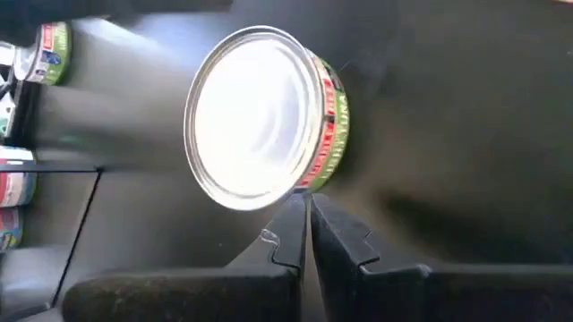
What distance is the green-labelled tuna tin at 267,123 from the camera at?
A) 13.1 centimetres
B) 26.2 centimetres
C) 52.7 centimetres
D) 6.5 centimetres
-> A
In this wrist-cam shot, is the green-labelled tuna tin at 267,123 on the left or the right side of the fingers?
A) left
B) right
-> A
In the picture from the camera on the wrist, what's the up/down difference between the green-labelled tuna tin at 267,123 and the gripper's direction line?
A) down: 2.6 centimetres
B) up: 2.6 centimetres
-> B
